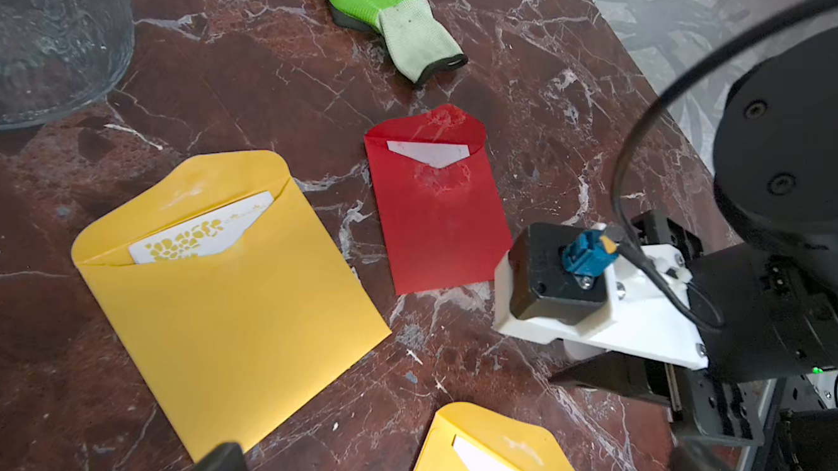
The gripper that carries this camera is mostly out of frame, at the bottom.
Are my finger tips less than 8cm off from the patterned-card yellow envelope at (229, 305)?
No
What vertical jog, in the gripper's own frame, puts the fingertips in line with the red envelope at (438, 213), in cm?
Down 4.6cm
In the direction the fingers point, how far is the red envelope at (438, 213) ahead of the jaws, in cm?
21.8cm
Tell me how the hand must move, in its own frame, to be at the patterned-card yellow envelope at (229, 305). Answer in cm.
Left 11.7cm; down 4.5cm; forward 11.4cm
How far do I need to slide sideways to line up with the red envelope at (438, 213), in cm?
Left 1.3cm
